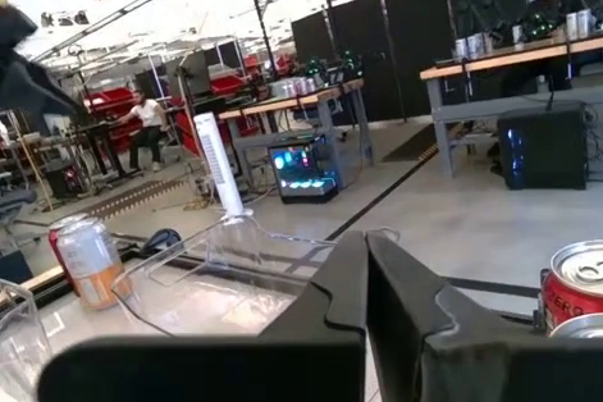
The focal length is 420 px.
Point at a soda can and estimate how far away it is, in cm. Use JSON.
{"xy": [87, 247], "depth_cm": 57.5}
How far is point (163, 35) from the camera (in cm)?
469.8
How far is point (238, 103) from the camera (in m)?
3.620
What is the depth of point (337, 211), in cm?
307.8
